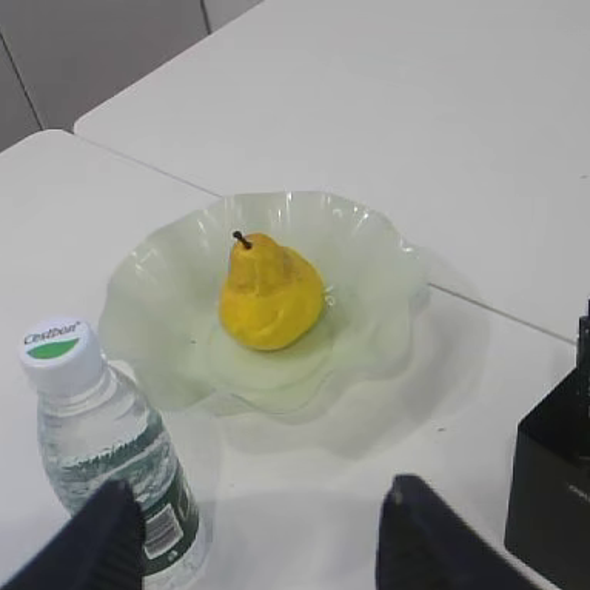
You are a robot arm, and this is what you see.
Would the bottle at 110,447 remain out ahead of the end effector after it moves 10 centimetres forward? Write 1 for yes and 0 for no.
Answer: 1
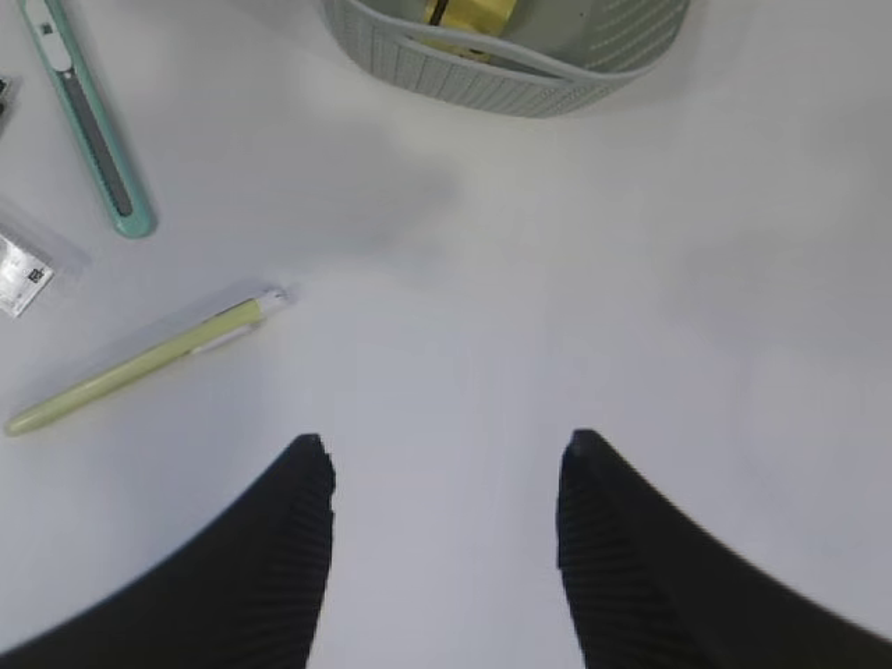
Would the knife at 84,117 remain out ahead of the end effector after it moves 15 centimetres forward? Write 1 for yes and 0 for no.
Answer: 1
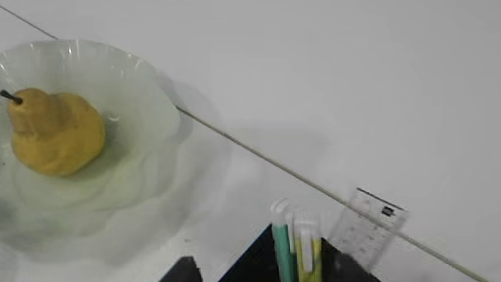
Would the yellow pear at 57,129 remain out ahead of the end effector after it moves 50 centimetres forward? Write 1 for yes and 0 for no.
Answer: 0
